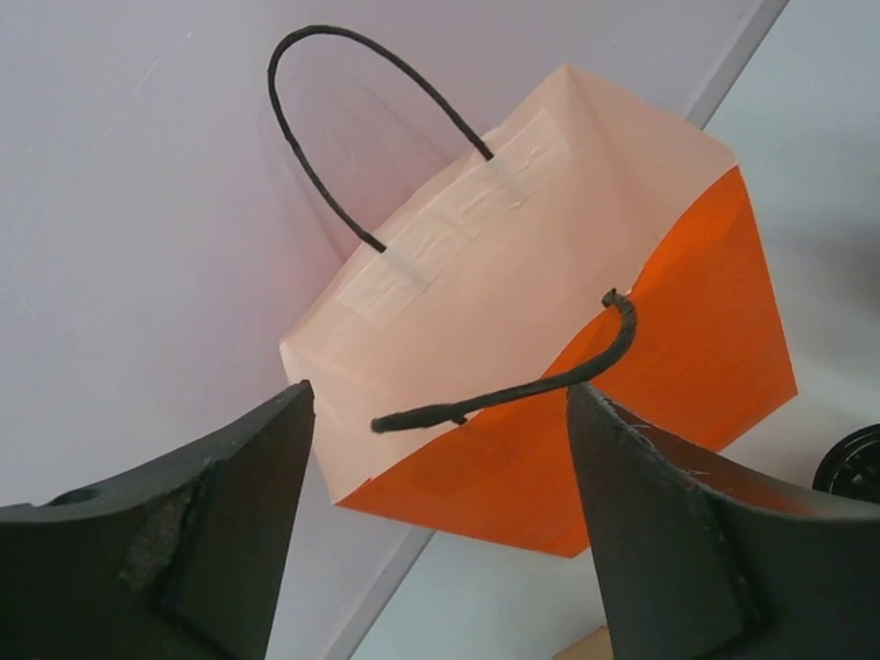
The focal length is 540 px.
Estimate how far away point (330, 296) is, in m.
0.302
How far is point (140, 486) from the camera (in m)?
0.080
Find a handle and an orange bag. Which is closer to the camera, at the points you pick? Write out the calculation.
Handle: pixel (310, 30), depth ≈ 29.1 cm
Orange bag: pixel (472, 294), depth ≈ 33.6 cm
Compare the depths: 29.1 < 33.6
Answer: handle
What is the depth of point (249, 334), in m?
0.338
